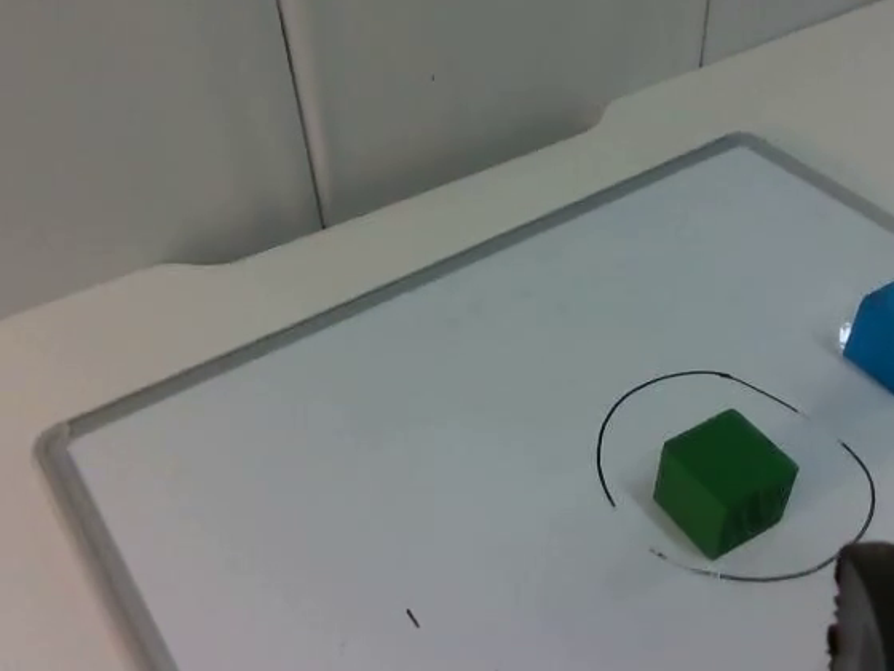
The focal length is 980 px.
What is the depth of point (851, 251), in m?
0.707
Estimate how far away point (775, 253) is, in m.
0.707
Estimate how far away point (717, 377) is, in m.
0.614
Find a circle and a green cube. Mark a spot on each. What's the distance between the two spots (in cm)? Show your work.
Circle: at (832, 507), depth ≈ 53.9 cm
Green cube: at (725, 480), depth ≈ 49.1 cm
Offset across the image ≈ 7.2 cm
Depth offset = 53.9 - 49.1 = 4.8 cm
Straight-line distance = sqrt(offset across the image^2 + depth offset^2) = sqrt(7.2^2 + 4.8^2) = 8.7 cm
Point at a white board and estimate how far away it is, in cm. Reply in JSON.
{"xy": [359, 515], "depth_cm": 53.7}
